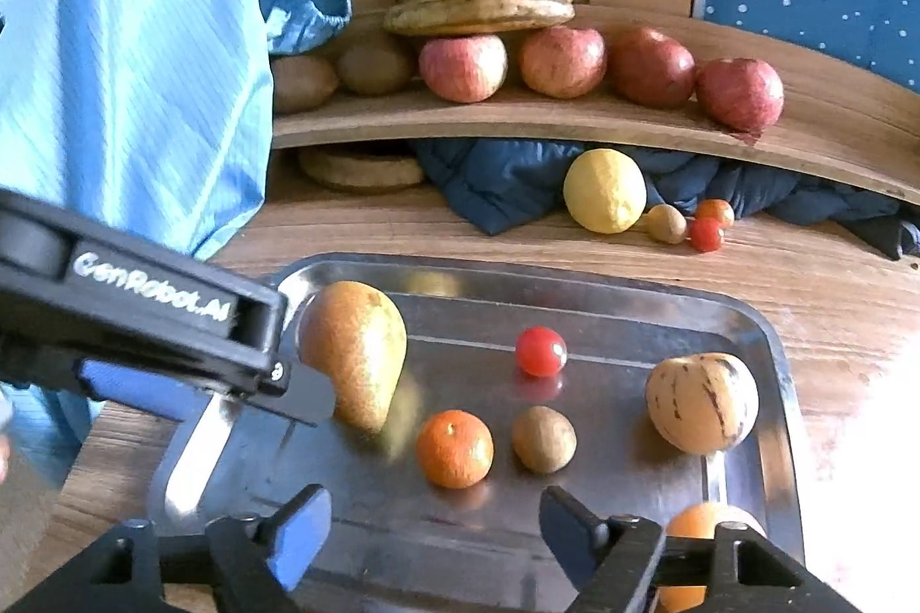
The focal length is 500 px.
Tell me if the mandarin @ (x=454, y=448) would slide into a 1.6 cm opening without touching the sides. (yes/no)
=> no
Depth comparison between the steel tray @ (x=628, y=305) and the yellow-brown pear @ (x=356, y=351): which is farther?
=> the steel tray
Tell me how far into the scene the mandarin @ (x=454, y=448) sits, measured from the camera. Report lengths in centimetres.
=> 20.1 cm
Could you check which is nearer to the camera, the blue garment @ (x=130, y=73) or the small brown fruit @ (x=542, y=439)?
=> the small brown fruit
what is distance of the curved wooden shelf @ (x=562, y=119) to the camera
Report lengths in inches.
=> 12.1 in
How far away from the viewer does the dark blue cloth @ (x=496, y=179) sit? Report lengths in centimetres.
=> 32.8 cm
